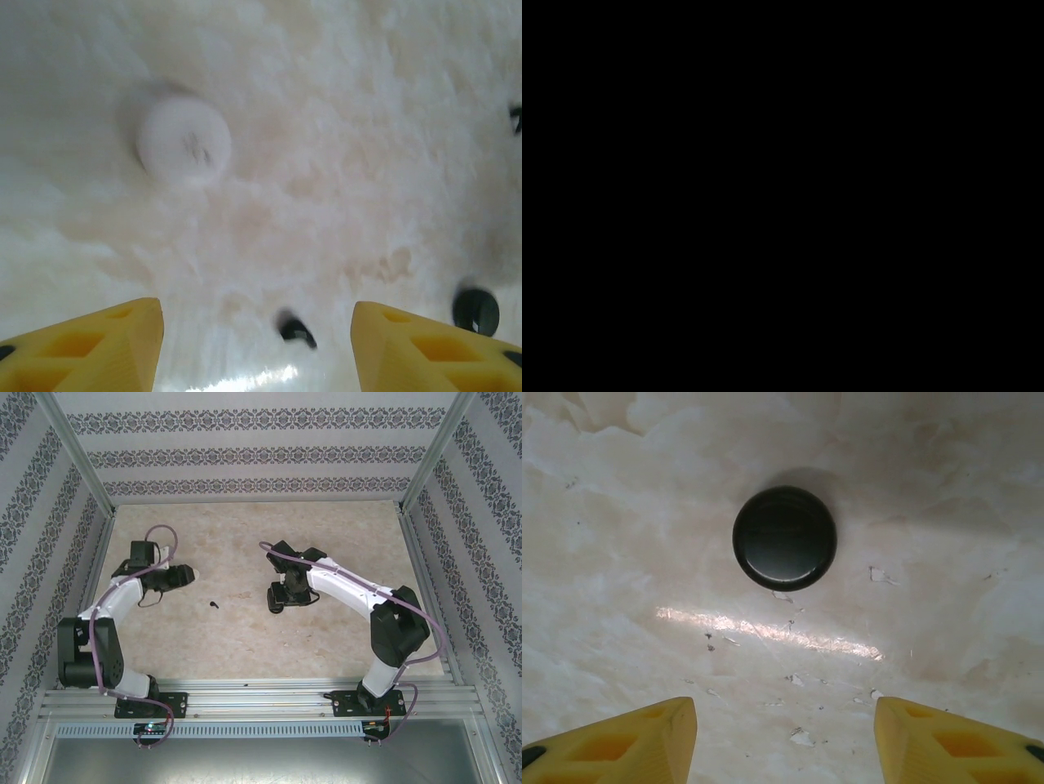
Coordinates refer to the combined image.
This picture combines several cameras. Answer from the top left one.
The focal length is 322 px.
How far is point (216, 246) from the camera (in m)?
0.19
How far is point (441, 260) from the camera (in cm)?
29.2
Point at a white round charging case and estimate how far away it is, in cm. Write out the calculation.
Pixel: (183, 140)
Endpoints: (136, 140), (229, 134)
Size in the image = √((229 − 136)² + (140 − 134)²) = 93 px
Physical size ≈ 4.7 cm
Depth = focal length × physical size / size in the image = 322 × 4.7 / 93 = 16.3 cm
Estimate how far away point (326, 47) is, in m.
0.23
